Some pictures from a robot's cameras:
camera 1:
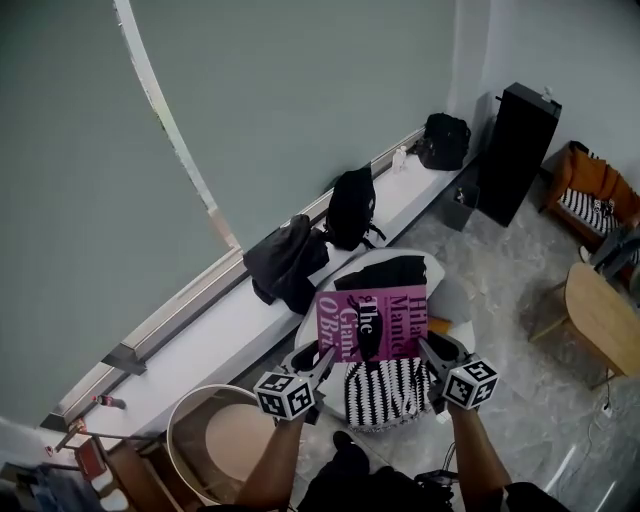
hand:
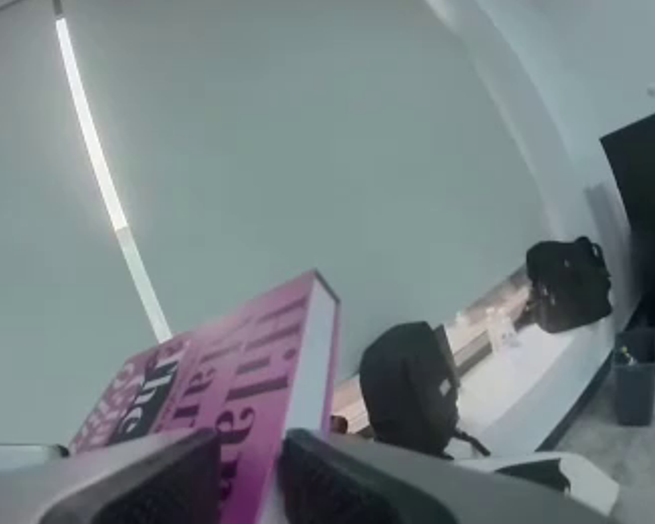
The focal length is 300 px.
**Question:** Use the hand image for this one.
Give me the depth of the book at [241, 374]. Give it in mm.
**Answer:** 127

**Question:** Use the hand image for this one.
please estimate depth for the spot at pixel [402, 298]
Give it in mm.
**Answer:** 1065

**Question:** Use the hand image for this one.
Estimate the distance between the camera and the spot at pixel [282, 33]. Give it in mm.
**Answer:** 1054

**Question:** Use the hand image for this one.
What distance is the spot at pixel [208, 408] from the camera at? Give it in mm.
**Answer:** 121

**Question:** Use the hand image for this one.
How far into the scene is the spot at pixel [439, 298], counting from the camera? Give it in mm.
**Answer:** 1138

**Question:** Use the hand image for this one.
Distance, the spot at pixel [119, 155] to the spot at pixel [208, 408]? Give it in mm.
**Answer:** 923

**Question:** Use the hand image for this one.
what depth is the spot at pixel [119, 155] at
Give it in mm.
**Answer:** 742

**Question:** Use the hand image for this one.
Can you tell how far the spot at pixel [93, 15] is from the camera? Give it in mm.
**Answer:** 722

